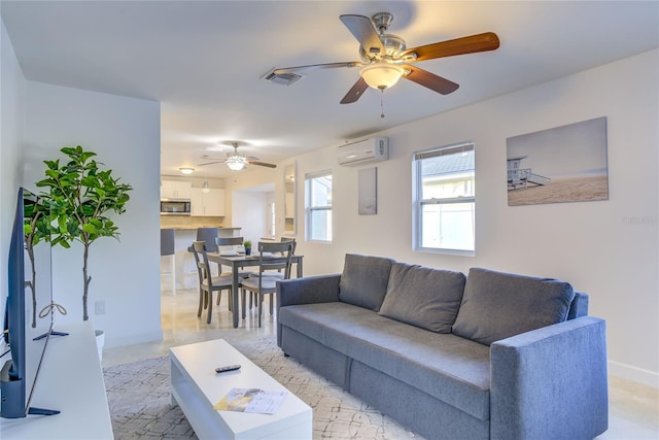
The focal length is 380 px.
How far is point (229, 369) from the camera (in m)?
1.965
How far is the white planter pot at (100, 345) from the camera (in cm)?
302.2
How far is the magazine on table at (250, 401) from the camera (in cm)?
163.5
